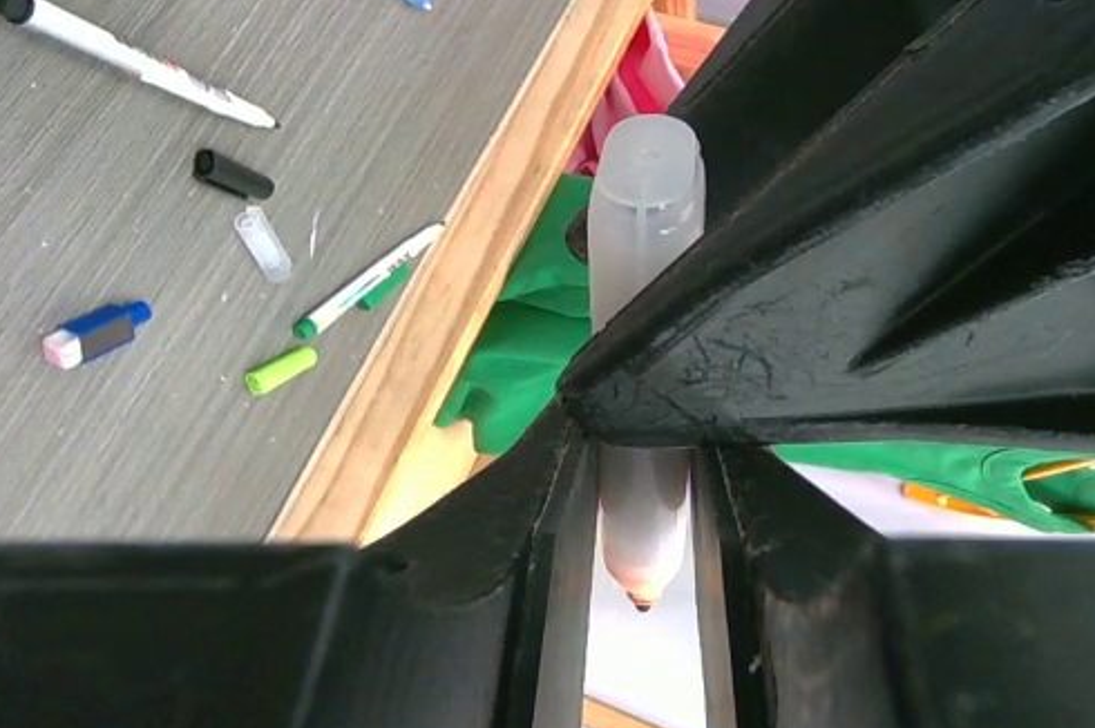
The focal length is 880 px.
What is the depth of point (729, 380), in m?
0.107
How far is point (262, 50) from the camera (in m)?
0.374
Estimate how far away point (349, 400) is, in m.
0.516
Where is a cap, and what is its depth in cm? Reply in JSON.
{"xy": [213, 170], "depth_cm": 35.6}
